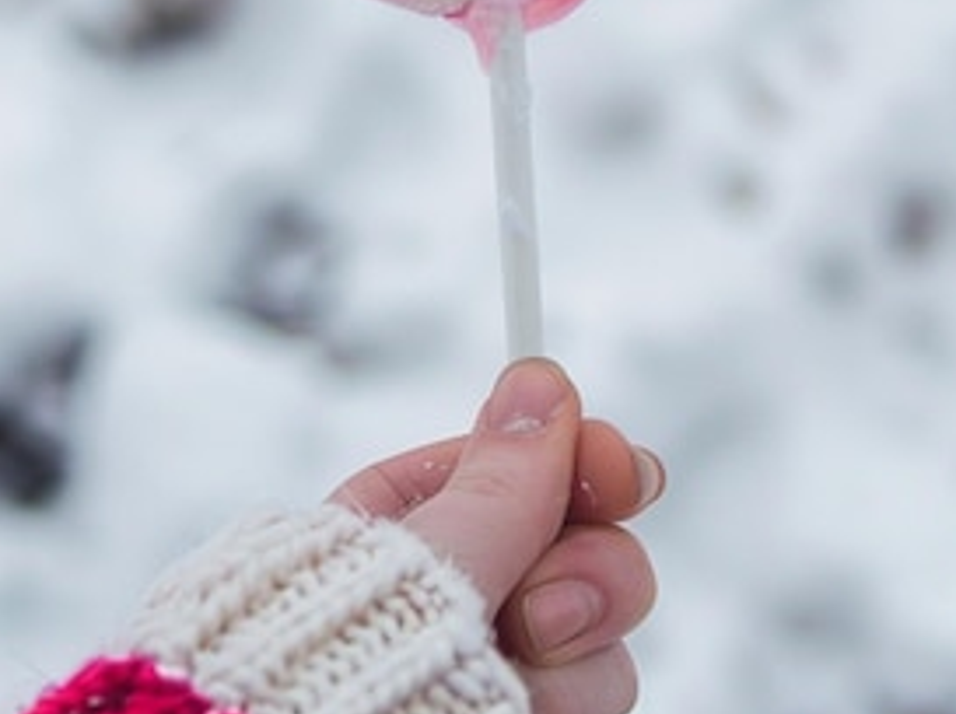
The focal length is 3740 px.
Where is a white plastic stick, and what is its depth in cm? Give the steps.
Pixel: (516, 190)
Endpoints: (509, 12), (523, 358)
Span in the image = √((523 - 509)² + (358 - 12)²) = 346 px
Physical span ≈ 4.8 cm
Depth = focal length · physical span / span in the image = 3740 · 4.8 / 346 = 51.9 cm
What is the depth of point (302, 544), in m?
0.471
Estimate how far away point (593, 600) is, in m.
0.505
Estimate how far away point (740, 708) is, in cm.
68.0
